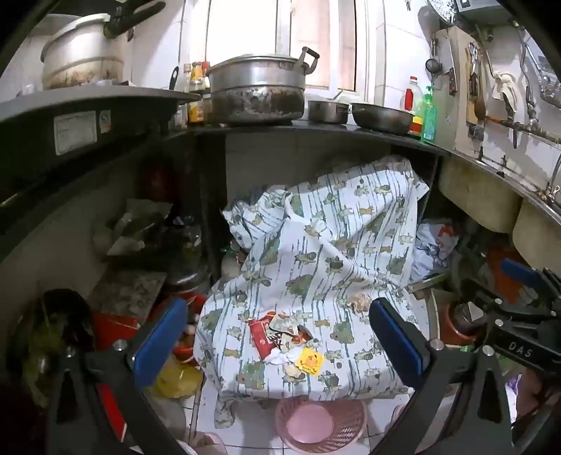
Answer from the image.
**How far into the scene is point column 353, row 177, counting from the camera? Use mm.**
I'd say 606 millimetres.

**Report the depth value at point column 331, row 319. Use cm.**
About 55.0 centimetres.

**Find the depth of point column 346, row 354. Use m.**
It's roughly 0.452 metres from the lens.

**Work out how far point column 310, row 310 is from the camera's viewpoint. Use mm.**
581 millimetres, roughly.

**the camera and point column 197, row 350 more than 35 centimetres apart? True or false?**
true

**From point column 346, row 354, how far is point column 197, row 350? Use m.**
Straight line: 0.408 metres.

